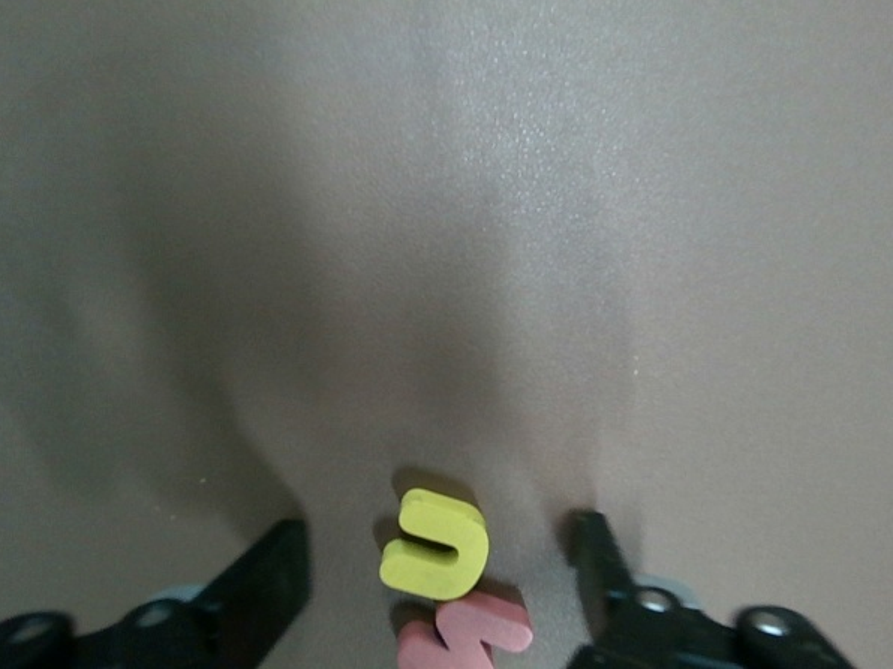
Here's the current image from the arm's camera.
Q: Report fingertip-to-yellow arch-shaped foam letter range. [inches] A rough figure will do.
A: 1 inch.
